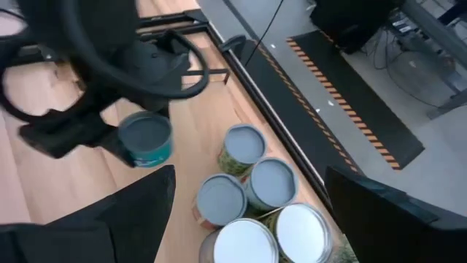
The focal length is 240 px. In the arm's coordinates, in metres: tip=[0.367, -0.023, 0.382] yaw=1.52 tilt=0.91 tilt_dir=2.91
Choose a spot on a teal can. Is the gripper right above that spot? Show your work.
Teal can: at (146, 139)
Where the gripper would land: (197, 238)
Gap right in the picture ≈ -0.077 m
Gap up in the picture ≈ 0.096 m
Picture right, in the arm's axes = (cos(yaw), sin(yaw)) = (cos(1.52), sin(1.52)) = (0.051, 0.999)
Picture up, in the arm's axes = (-sin(yaw), cos(yaw)) = (-0.999, 0.051)
Move = gap right * picture right + gap up * picture up = -0.077 * (0.051, 0.999) + 0.096 * (-0.999, 0.051) = (-0.100, -0.072) m
Target = tip + move = (0.367, -0.023) + (-0.100, -0.072) = (0.267, -0.095) m
Length of the move = sqrt((-0.100)^2 + (-0.072)^2) = 0.123 m
Lined up (within 0.02 m)? 0.123 >= 0.02, so no
